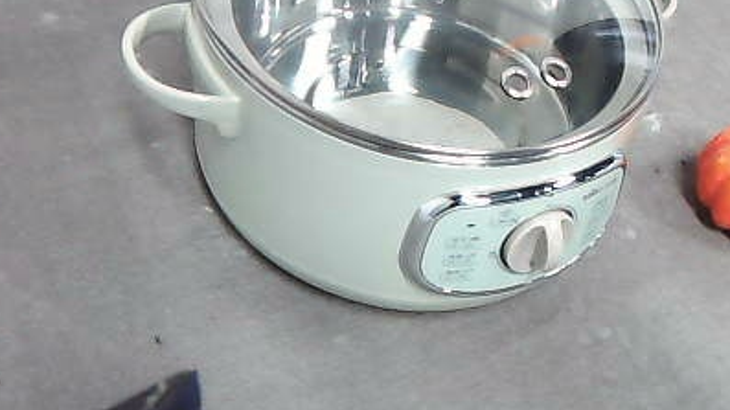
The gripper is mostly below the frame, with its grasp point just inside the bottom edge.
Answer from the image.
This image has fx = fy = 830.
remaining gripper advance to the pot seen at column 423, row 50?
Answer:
423 millimetres
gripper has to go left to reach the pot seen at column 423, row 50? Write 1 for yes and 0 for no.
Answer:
1
